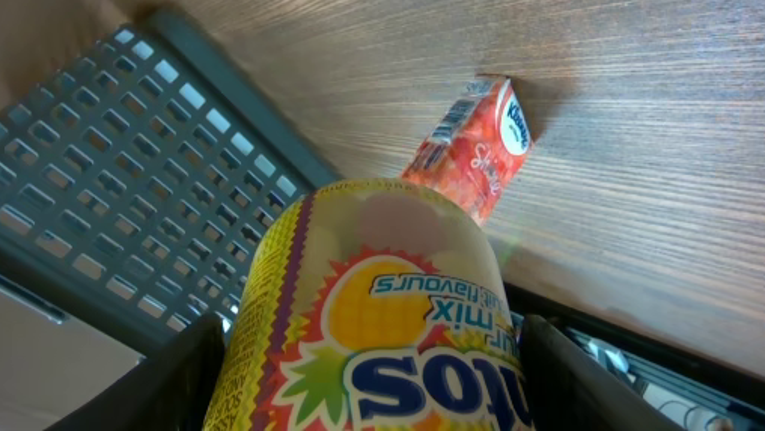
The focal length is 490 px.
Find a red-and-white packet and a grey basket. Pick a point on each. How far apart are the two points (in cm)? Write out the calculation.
Red-and-white packet: at (470, 157), depth ≈ 23.5 cm
Grey basket: at (101, 202), depth ≈ 44.0 cm
Difference across the image ≈ 29.5 cm
Depth difference = 44.0 − 23.5 = 20.5 cm
Distance = √(difference across the image² + depth difference²) = √(29.5² + 20.5²) = 35.9 cm
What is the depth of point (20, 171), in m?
0.40
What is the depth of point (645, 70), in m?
0.19
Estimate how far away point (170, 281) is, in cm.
48.1
